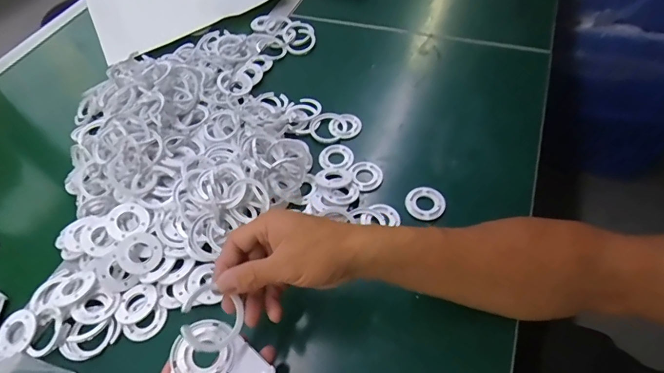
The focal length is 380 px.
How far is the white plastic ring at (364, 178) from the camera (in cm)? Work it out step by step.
Edge pixels: (349, 171), (381, 171)
Real size ≈ 4.1 cm
Size in pixels = 381 - 349 = 32 px
Depth = focal length · real size / size in pixels = 380 · 4.1 / 32 = 48.7 cm
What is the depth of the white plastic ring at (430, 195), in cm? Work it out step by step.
Edge pixels: (404, 203), (446, 203)
Real size ≈ 4.9 cm
Size in pixels = 446 - 404 = 42 px
Depth = focal length · real size / size in pixels = 380 · 4.9 / 42 = 44.3 cm
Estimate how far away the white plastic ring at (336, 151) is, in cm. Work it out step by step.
Edge pixels: (318, 156), (354, 156)
Real size ≈ 4.6 cm
Size in pixels = 354 - 318 = 36 px
Depth = focal length · real size / size in pixels = 380 · 4.6 / 36 = 48.6 cm
